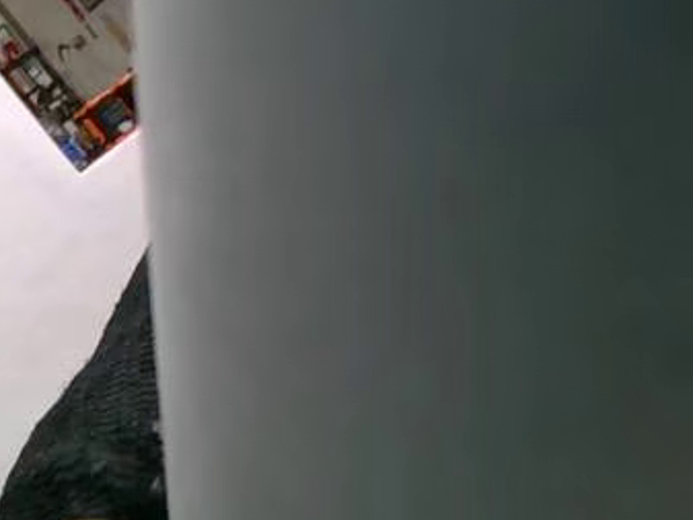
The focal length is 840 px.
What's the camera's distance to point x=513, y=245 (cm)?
4.7 cm from the camera.
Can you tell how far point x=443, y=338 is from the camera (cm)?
About 5.0 cm.
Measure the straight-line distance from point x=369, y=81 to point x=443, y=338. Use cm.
Best guess: 1.6 cm.
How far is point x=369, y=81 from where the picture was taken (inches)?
1.8 in from the camera.
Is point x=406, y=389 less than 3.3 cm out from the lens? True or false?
false
